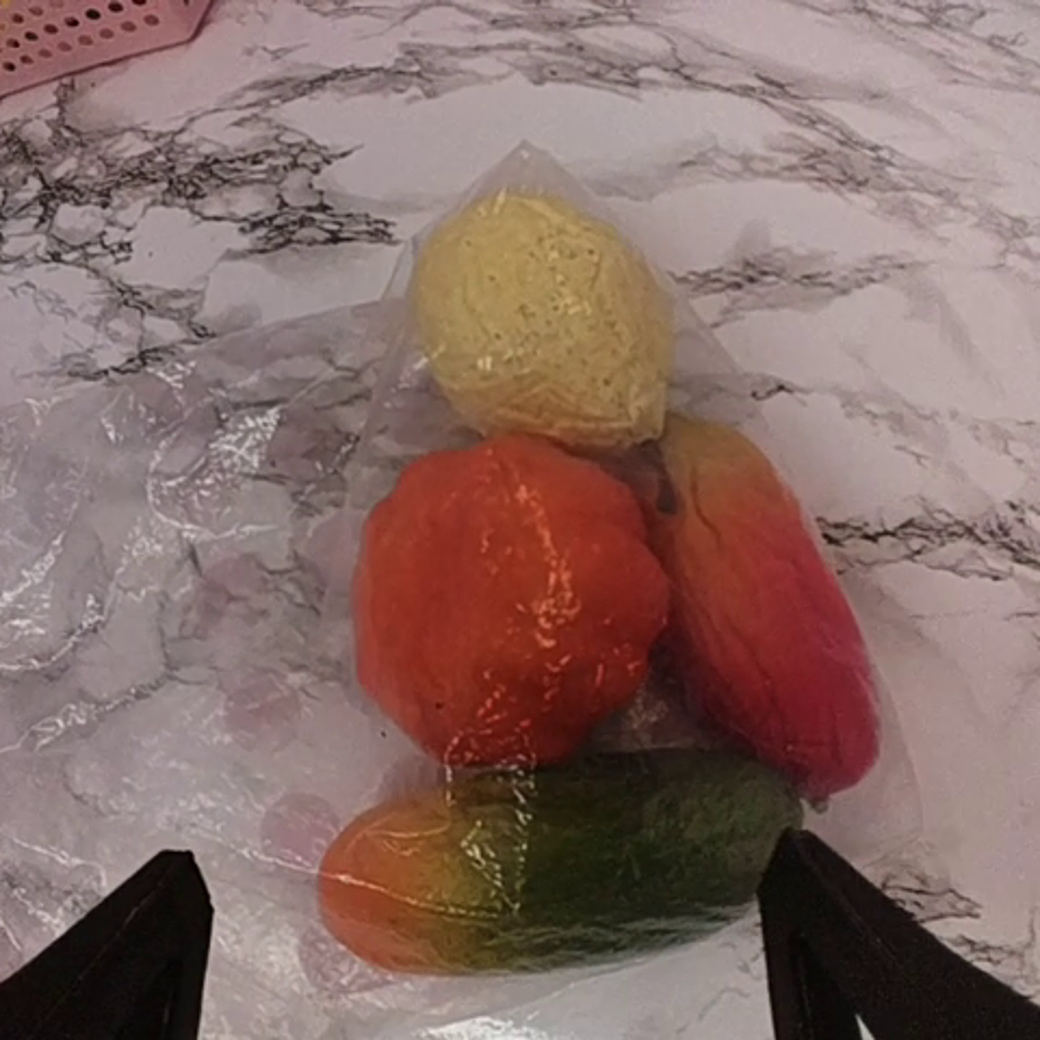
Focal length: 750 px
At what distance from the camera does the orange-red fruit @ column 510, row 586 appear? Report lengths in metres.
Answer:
around 0.159 metres
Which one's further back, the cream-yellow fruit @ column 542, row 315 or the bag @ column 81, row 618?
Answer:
the bag
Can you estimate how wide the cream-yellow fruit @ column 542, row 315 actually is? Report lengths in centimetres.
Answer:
around 6.8 centimetres
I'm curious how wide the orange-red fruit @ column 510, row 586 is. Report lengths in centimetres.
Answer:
around 7.4 centimetres
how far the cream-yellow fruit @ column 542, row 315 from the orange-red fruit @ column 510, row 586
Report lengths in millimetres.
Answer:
around 65 millimetres
